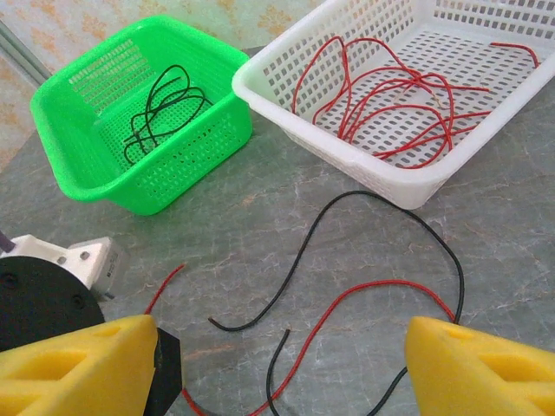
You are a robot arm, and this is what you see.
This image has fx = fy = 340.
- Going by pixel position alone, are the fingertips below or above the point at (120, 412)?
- above
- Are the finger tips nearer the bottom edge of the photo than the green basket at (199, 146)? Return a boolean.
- true
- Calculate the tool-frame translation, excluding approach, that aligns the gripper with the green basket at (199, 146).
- left by 9.7 cm, down by 4.2 cm
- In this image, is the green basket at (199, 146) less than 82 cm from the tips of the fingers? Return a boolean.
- true
